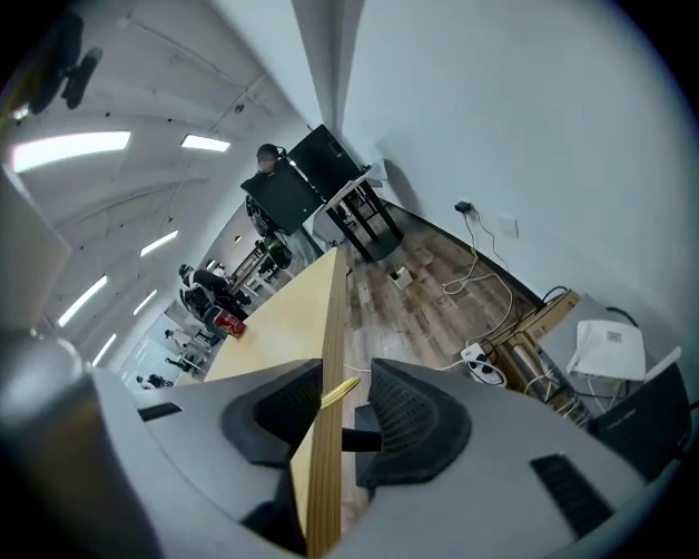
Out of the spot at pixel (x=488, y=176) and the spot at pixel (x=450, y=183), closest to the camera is the spot at pixel (x=488, y=176).
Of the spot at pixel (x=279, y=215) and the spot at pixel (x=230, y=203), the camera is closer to the spot at pixel (x=279, y=215).
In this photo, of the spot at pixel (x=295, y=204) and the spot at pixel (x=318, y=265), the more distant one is the spot at pixel (x=295, y=204).
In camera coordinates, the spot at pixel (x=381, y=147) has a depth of 45.9 inches.
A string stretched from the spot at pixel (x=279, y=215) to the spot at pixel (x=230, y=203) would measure 167.8 inches.
